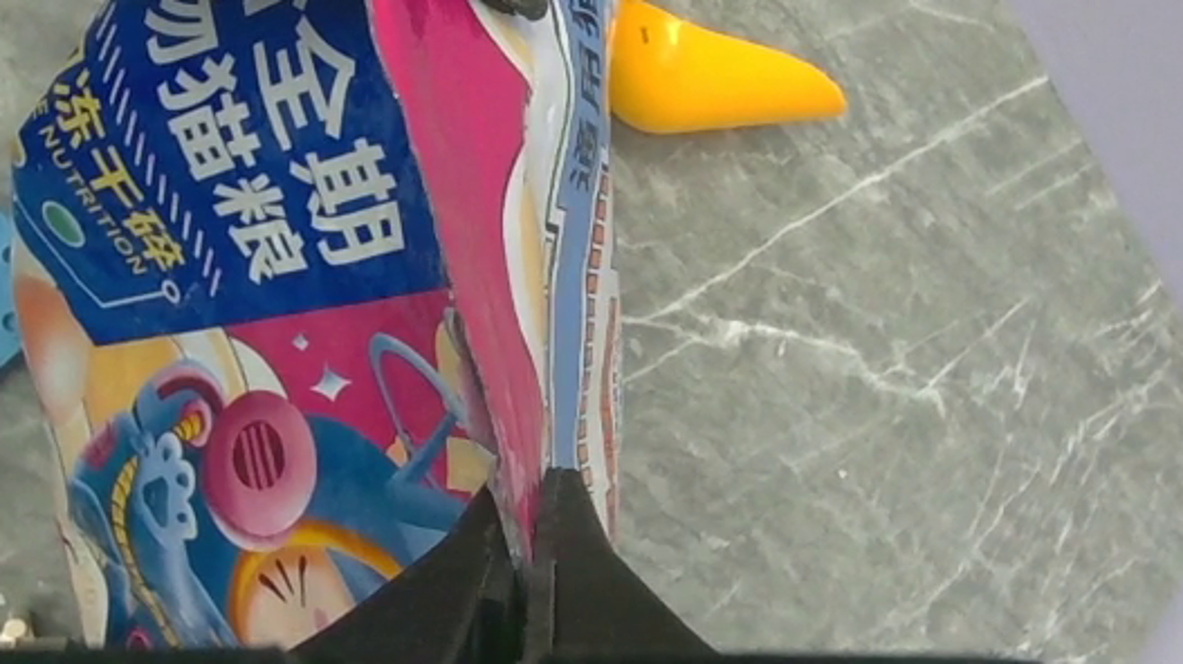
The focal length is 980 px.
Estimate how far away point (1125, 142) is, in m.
0.583
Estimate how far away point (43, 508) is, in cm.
35.1
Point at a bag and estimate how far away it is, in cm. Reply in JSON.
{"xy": [279, 279], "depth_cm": 18.4}
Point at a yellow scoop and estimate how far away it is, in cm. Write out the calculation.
Pixel: (705, 77)
Edge pixels: (705, 131), (739, 39)
Size in pixels = sqrt((739 - 705)**2 + (131 - 39)**2) = 98 px
Actual size ~ 4.2 cm
Distance from the camera = focal length * actual size / size in pixels = 980 * 4.2 / 98 = 42.0 cm
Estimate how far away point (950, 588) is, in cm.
55.2
